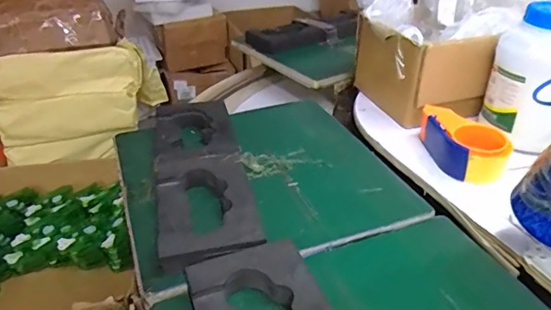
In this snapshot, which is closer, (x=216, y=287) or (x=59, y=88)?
(x=216, y=287)

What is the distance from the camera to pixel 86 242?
3.775 ft

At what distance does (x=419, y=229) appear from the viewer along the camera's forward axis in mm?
588

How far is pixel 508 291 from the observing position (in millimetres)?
494

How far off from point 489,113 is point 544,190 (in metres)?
0.321

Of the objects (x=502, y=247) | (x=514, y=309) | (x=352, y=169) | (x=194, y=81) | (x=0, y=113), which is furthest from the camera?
(x=194, y=81)

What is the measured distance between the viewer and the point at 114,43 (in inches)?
74.18

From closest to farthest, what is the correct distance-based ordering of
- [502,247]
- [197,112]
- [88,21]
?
1. [502,247]
2. [197,112]
3. [88,21]

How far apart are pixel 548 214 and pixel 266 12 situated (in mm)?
2157

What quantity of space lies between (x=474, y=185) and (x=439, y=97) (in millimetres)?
183

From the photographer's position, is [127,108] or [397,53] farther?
[127,108]

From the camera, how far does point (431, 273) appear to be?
519mm

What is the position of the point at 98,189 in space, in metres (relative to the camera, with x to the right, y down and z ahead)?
(-0.513, 0.100, 1.310)

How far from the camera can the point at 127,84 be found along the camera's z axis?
1.948 meters

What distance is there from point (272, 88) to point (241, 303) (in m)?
0.803

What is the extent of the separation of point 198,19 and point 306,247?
1923mm

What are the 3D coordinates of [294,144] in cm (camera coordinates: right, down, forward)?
(3.3, -1.8, 76.8)

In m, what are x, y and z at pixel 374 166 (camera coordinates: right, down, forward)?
(0.153, 0.017, 0.699)

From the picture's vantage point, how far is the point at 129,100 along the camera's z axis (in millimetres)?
2005

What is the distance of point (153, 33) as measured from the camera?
7.257 feet

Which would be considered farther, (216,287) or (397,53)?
(397,53)

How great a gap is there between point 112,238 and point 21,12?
3.672 feet

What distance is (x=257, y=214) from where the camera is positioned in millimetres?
592
